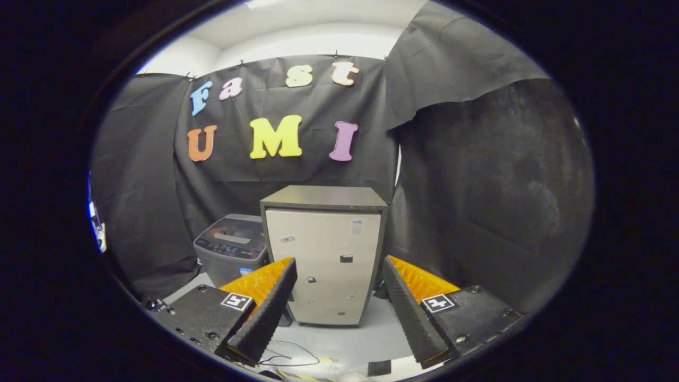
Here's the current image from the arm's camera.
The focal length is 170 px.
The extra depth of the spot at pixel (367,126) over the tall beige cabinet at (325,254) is 510 mm.
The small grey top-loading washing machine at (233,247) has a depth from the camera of 583 mm.
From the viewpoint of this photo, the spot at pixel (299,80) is 912 mm away.
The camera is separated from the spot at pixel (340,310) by 608 mm.
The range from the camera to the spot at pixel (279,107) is 951 mm.
